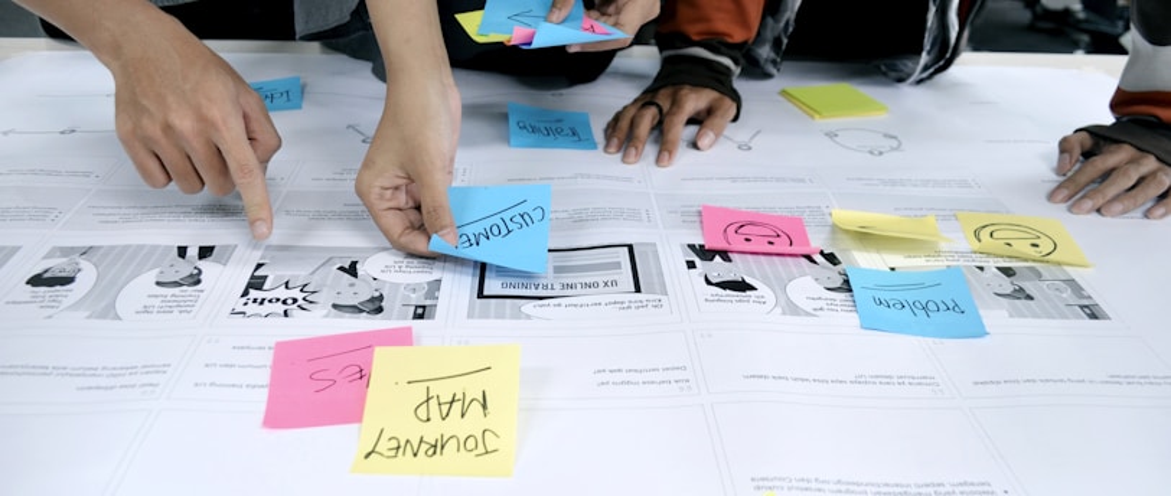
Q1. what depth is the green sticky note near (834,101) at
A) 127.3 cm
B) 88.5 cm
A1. B) 88.5 cm

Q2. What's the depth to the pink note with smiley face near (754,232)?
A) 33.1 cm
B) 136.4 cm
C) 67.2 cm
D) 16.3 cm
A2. C) 67.2 cm

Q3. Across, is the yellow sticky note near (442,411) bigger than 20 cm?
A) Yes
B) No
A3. B) No

